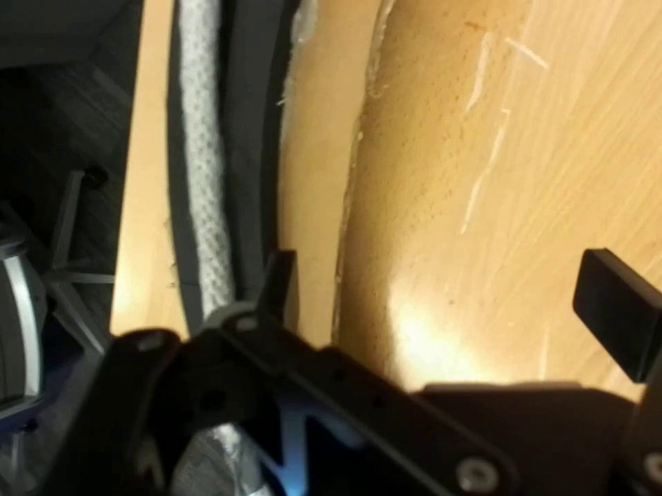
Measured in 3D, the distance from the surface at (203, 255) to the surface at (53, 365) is 1.795 m.
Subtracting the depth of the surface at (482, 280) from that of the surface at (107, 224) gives 1.351 m.
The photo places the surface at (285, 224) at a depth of 0.300 m.
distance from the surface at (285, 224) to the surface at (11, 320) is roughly 1.270 m
